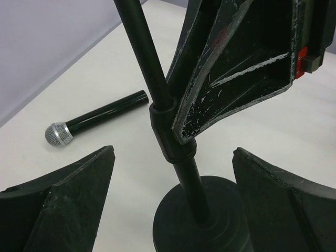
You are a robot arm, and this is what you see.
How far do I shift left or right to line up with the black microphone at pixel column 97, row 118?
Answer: 0.162 meters to the left
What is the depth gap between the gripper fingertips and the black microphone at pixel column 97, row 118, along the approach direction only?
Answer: Approx. 0.217 meters
